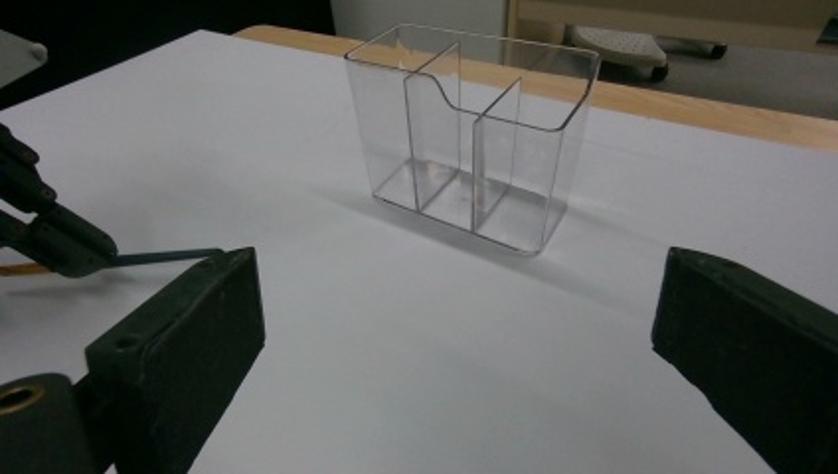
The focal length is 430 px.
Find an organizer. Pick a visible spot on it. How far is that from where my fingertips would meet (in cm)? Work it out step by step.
Where the fingertips would meet: at (451, 269), depth ~ 11.2 cm
Organizer: at (497, 123), depth ~ 20.9 cm
Ahead = object depth - fingertip depth = 20.9 - 11.2 = 9.7 cm
Right of the fingertips ~ 3.0 cm
Down from the fingertips ~ -6.4 cm
Total distance = sqrt(ahead**2 + right**2 + down**2) = sqrt(9.7**2 + 3.0**2 + (-6.4)**2) = 12.0 cm
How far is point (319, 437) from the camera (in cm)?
18.9
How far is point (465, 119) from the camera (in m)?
0.22
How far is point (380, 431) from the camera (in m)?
0.19
